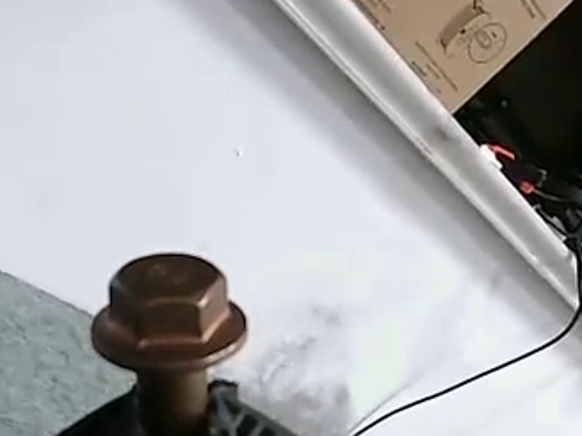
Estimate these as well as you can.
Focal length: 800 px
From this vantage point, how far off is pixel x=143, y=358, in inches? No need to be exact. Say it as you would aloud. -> Four inches.
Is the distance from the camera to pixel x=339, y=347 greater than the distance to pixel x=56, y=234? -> Yep.
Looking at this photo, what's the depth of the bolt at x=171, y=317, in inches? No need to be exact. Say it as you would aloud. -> Four inches.
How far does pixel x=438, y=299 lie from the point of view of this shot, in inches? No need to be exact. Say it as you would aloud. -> Thirty inches.
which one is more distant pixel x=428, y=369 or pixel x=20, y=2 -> Pixel x=428, y=369.
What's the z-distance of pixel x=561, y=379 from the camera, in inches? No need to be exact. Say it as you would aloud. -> Thirty-five inches.
